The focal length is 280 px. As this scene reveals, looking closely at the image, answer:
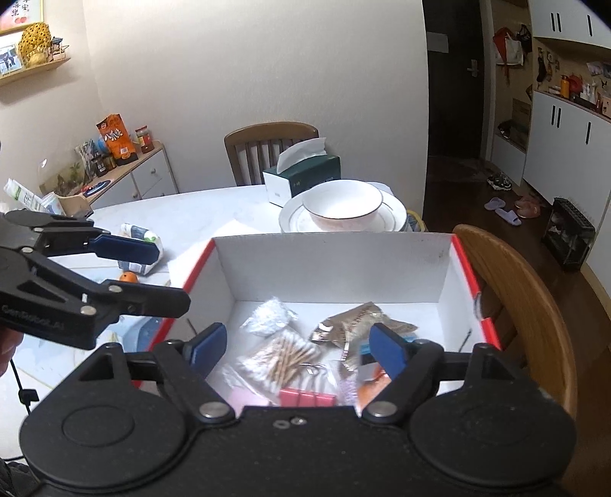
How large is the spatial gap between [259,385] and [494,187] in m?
2.562

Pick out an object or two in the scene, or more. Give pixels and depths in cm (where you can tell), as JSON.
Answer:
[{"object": "orange snack pouch", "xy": [374, 386]}, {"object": "brown foil packet", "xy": [357, 323], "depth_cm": 27.1}, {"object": "green tissue box", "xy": [302, 176], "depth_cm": 53.4}, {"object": "white bowl", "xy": [342, 205], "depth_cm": 43.2}]

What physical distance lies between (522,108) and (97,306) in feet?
9.098

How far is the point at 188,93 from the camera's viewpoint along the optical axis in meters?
1.096

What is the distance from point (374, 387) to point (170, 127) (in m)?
1.446

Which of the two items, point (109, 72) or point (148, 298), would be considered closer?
point (148, 298)

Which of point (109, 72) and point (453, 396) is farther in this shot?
point (109, 72)

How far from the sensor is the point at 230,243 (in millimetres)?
326

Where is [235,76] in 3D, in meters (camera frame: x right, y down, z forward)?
(-0.284, -0.816, 1.040)

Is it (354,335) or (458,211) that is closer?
(354,335)

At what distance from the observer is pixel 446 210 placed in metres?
1.836

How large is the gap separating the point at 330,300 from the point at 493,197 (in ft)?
7.484

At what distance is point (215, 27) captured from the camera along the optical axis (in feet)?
2.910

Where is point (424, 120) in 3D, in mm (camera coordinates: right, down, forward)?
(553, -631, 1071)

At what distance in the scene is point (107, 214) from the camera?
74.1cm

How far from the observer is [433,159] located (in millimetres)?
2500

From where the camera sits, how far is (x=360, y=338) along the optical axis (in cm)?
26.2

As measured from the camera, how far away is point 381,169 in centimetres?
126.0
